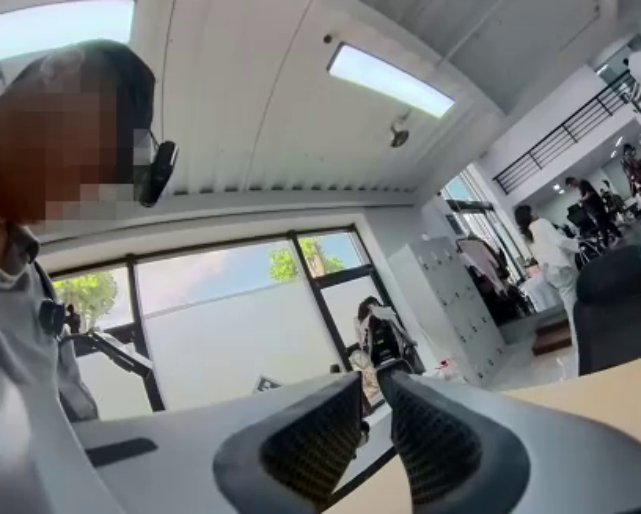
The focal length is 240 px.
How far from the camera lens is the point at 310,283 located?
106.42 inches

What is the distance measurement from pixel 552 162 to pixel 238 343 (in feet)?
20.76

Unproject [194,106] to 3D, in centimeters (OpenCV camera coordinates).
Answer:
(-91.4, -100.9, 145.6)

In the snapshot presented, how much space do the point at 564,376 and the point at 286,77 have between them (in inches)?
130.18

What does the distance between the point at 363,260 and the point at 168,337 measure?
7.783 feet

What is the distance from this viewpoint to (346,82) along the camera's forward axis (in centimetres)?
161.7

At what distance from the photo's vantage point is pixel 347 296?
2824 mm

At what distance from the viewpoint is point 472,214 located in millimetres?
4123

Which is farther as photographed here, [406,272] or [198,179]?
[406,272]

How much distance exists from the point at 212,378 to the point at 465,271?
306.1 centimetres

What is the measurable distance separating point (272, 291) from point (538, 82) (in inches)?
156.89

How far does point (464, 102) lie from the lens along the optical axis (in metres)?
2.02

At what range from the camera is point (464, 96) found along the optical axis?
6.323 feet

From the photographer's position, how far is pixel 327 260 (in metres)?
3.01

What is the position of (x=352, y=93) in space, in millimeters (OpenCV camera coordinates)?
(209, -1355, 1734)

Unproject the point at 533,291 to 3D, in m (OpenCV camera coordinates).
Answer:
(3.496, 0.611, 2.929)

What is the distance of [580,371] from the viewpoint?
532mm

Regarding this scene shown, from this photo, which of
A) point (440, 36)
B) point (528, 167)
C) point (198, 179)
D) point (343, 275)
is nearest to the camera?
point (440, 36)

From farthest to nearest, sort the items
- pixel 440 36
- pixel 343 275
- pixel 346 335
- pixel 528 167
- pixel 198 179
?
pixel 528 167 > pixel 343 275 > pixel 346 335 > pixel 198 179 > pixel 440 36

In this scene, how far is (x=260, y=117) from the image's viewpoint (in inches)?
68.05

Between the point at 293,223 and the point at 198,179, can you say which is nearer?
the point at 198,179

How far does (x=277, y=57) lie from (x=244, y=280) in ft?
6.46
